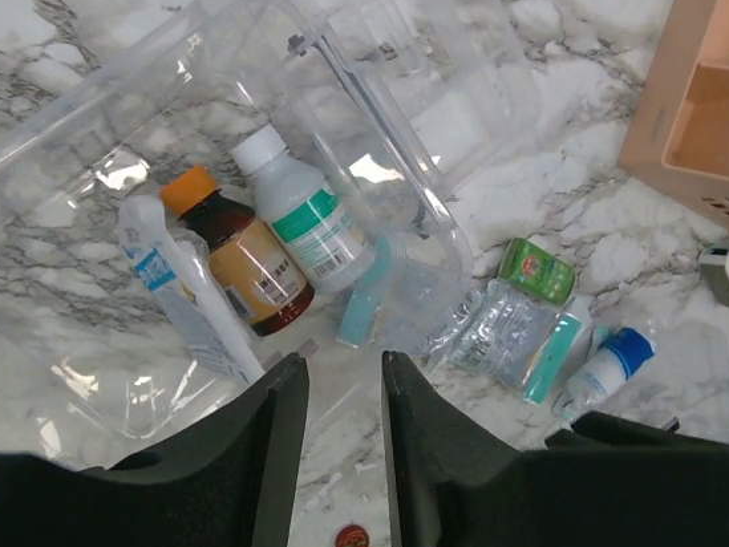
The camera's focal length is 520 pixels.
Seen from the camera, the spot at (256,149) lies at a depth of 29 cm.
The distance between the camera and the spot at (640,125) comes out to 43 cm.
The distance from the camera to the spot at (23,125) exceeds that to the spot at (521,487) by 24 cm.
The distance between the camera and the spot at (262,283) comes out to 29 cm.
